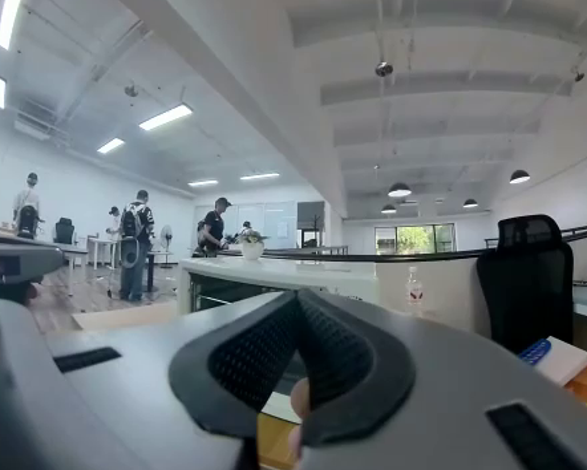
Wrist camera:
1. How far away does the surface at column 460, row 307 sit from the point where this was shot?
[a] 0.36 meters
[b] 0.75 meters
[b]
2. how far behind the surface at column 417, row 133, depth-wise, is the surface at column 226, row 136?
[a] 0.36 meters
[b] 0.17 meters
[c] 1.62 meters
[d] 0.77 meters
[d]
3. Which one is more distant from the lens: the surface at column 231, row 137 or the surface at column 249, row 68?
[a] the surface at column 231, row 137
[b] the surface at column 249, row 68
[a]
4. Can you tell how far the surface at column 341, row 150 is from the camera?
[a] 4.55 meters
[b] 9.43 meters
[a]
